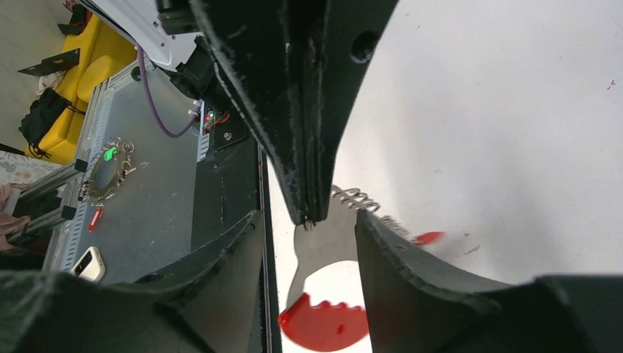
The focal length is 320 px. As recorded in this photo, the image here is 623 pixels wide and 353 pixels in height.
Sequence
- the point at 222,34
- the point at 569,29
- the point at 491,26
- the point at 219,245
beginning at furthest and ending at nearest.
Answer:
the point at 491,26, the point at 569,29, the point at 219,245, the point at 222,34

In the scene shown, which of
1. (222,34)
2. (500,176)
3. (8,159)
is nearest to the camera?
(222,34)

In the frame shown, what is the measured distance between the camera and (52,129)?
2057 millimetres

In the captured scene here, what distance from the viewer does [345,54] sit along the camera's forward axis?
0.285 ft

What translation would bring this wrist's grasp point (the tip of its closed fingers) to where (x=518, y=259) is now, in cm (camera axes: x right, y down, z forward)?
(19.5, 5.7, 14.6)

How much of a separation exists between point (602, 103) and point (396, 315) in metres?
0.373

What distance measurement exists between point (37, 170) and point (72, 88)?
1.994 ft

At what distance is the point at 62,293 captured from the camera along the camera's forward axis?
0.033 metres

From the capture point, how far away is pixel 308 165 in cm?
11.5

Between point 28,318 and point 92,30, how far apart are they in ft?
10.370

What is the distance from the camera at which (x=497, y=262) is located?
0.302 metres

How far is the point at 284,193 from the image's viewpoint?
12.3 cm

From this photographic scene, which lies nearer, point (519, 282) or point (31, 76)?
point (519, 282)

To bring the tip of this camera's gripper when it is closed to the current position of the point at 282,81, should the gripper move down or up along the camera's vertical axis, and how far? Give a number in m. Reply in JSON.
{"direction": "up", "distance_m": 0.045}

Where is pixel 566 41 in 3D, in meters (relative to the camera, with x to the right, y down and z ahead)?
(0.284, -0.153, 0.350)

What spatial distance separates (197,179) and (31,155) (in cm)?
234.1

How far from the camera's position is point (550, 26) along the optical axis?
36.5cm

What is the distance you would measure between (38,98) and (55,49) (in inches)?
24.11

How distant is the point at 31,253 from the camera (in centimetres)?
80.4

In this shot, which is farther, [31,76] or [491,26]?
[31,76]

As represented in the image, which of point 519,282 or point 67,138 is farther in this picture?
point 67,138

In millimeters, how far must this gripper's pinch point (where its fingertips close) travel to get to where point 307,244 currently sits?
14

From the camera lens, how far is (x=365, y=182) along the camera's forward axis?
0.401 meters

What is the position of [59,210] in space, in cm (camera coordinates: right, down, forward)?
(-56.8, 7.1, 70.8)

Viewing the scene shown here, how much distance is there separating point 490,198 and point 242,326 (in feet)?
1.005

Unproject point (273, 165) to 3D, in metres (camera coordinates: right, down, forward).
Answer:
(-0.014, -0.005, 0.113)

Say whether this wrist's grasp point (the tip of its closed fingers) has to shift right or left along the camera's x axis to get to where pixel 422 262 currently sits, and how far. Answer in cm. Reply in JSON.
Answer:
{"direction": "right", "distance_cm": 3.1}
